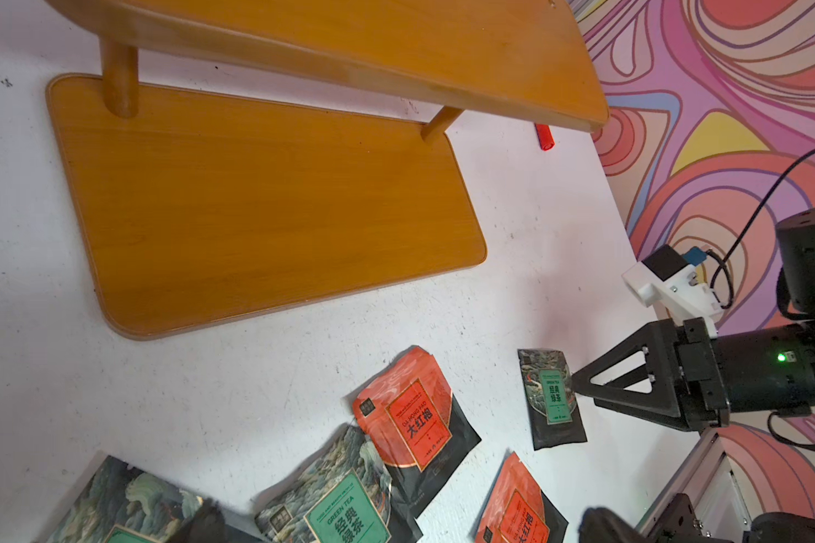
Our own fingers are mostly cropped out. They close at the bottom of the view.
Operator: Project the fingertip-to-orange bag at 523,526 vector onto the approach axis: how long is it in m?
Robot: ~0.132 m
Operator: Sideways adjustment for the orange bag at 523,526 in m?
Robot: 0.097 m to the right
